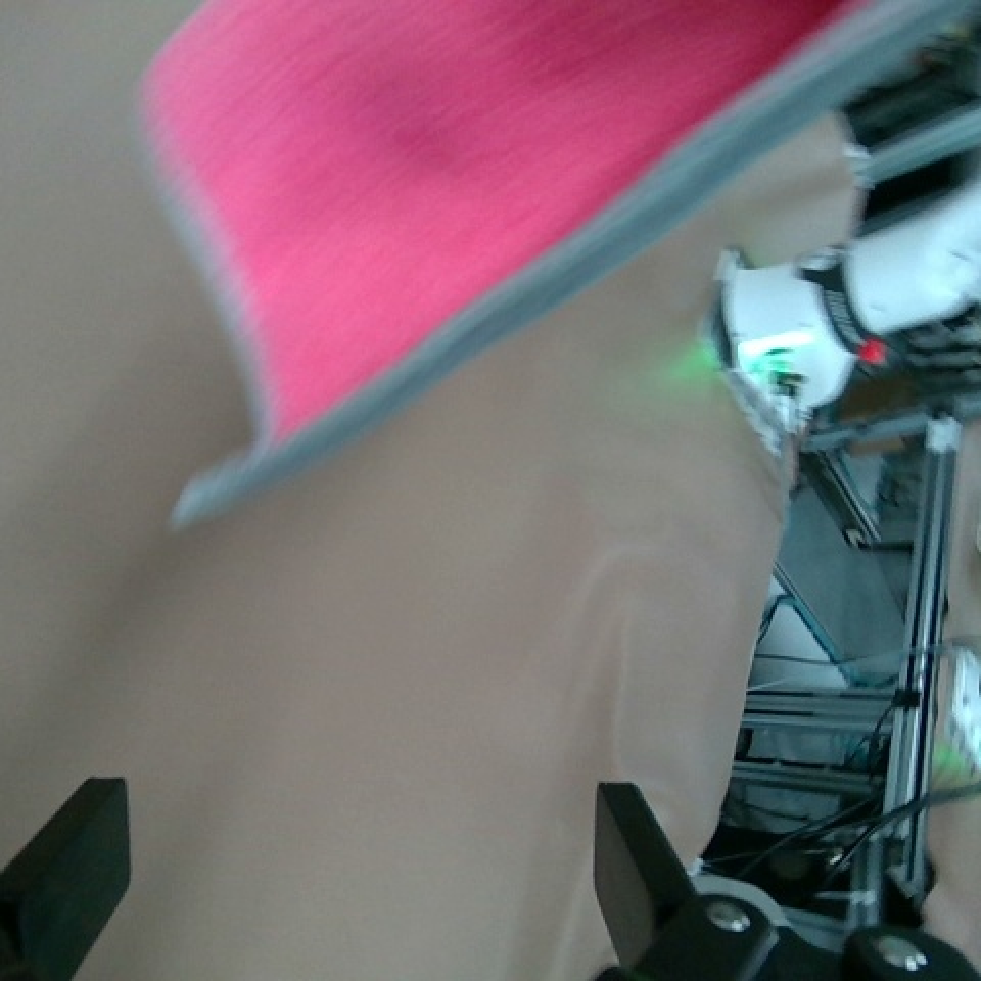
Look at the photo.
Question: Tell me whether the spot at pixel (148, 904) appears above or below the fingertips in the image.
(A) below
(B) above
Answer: A

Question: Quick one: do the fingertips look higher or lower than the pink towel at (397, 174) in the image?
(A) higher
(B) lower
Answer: B

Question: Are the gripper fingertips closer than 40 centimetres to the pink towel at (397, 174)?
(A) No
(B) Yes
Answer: B

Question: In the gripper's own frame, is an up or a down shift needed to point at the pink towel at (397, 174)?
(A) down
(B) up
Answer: B

